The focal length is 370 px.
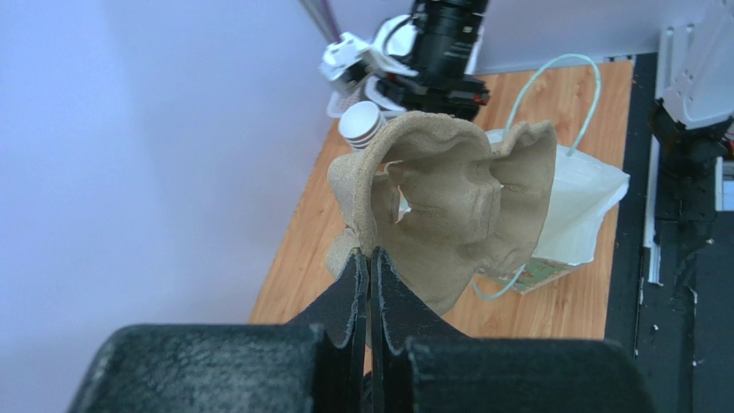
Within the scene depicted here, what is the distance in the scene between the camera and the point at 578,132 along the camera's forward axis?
0.704m

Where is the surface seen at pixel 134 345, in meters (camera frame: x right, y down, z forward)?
(-0.021, 0.012, 0.032)

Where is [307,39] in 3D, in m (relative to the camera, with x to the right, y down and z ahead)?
(-0.168, -0.440, 0.955)

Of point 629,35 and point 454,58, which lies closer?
point 454,58

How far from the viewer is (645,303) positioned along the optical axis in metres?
0.536

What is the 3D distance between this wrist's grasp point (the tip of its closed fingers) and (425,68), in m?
0.255

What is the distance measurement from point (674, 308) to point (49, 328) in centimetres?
92.0

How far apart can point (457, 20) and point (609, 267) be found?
464 millimetres

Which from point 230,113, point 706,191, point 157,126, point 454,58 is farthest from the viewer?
point 230,113

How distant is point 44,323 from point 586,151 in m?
0.943

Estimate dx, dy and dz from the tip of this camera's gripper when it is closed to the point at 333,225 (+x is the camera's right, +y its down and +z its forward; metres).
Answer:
(-0.091, 0.018, 0.735)

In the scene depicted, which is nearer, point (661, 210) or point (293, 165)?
point (661, 210)

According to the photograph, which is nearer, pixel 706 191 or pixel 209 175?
pixel 706 191

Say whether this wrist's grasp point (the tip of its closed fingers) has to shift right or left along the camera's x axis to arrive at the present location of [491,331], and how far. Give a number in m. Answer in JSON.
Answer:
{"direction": "right", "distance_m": 0.200}

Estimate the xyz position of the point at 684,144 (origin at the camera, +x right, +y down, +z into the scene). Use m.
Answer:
(0.425, -0.090, 0.501)

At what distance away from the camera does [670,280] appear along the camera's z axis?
1.748 feet

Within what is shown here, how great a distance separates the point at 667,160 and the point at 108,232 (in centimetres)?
89.9

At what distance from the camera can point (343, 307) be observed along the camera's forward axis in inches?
3.38

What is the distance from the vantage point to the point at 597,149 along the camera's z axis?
674 mm

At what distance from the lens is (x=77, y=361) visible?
59.9 centimetres

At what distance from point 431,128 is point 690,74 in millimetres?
483

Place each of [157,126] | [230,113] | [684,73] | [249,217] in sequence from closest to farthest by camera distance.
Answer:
[684,73] → [157,126] → [230,113] → [249,217]

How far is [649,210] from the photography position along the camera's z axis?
0.588 m

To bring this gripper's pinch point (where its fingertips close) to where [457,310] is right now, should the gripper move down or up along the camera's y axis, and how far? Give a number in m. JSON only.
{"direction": "down", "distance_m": 0.158}

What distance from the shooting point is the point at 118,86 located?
0.606 metres

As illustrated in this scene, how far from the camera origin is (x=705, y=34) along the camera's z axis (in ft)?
1.329

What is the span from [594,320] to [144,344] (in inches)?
25.71
